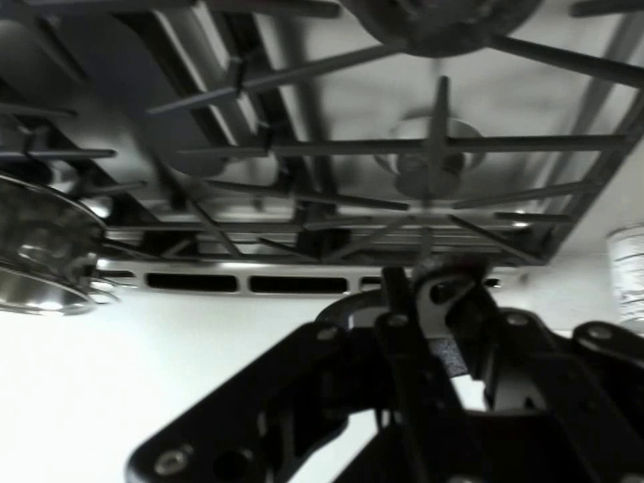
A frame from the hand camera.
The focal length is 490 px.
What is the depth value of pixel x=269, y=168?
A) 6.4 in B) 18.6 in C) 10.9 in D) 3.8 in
B) 18.6 in
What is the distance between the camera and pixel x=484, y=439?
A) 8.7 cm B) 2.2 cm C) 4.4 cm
A) 8.7 cm
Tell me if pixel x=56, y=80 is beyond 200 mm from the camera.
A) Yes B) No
A) Yes
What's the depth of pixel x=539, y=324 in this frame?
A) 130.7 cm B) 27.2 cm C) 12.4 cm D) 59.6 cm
C) 12.4 cm
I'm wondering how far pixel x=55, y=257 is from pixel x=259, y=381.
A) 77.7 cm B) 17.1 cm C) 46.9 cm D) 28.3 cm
C) 46.9 cm
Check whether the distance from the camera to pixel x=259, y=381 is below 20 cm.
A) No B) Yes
B) Yes
